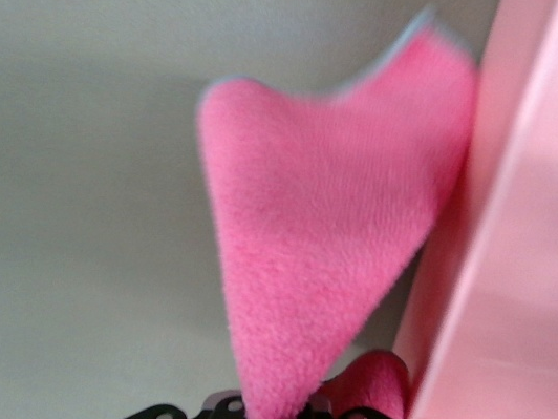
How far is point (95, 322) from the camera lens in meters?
0.309

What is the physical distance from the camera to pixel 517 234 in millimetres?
225

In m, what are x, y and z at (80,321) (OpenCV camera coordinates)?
(-0.150, 0.085, 0.311)

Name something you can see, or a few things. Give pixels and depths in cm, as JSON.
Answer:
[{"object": "bin", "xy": [552, 268], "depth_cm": 22.7}, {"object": "cloth", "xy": [312, 289], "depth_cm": 13.0}]

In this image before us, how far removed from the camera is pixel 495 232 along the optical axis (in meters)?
0.227

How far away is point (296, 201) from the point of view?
153 mm

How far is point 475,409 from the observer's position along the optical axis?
26.8 centimetres

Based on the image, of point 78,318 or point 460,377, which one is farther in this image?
point 78,318

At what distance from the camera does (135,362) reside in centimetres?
31.5

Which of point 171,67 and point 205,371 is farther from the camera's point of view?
point 205,371

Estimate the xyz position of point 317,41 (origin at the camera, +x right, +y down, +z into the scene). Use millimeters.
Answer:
(20, -88, 215)

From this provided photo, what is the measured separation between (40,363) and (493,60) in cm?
38.3

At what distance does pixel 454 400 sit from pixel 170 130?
260 mm

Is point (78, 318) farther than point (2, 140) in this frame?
Yes

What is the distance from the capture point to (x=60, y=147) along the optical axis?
266 millimetres

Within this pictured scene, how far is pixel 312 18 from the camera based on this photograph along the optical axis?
0.212 meters

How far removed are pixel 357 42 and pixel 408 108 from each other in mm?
50

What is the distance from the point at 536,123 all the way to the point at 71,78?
262mm
